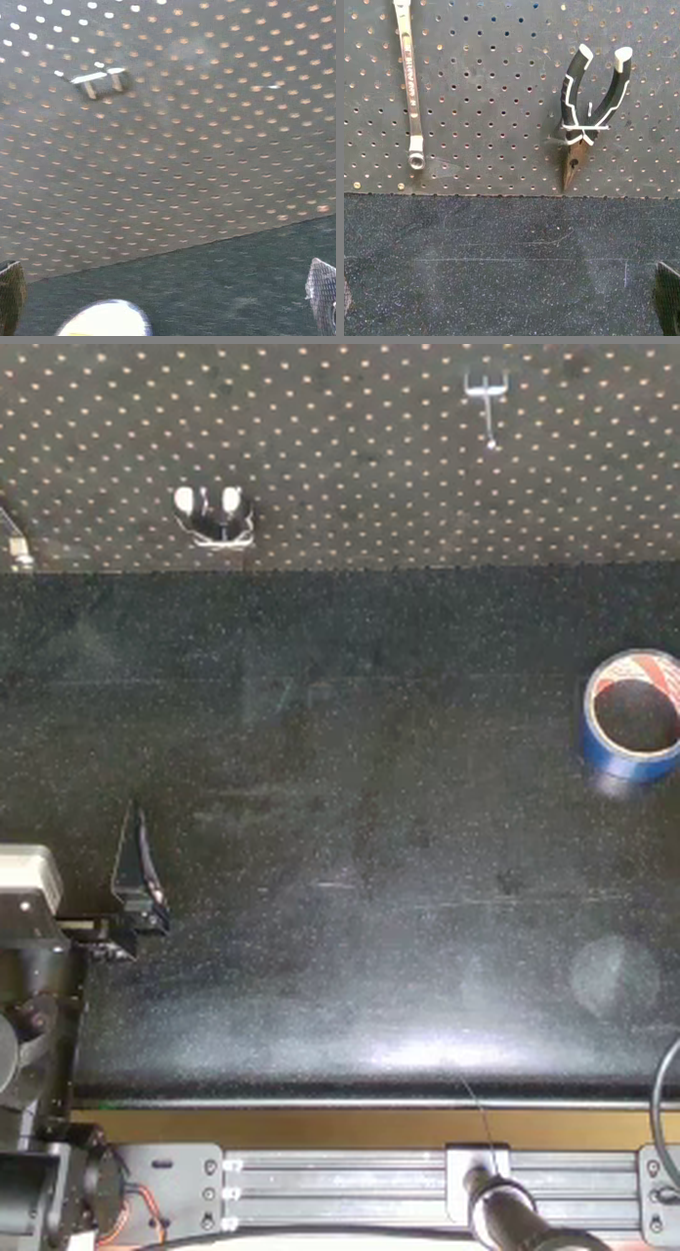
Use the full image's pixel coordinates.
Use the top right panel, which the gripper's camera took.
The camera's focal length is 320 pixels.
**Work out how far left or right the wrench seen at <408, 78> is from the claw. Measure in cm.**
Left: 9.7 centimetres.

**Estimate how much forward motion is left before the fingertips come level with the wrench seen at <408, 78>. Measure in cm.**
Approx. 23.7 centimetres.

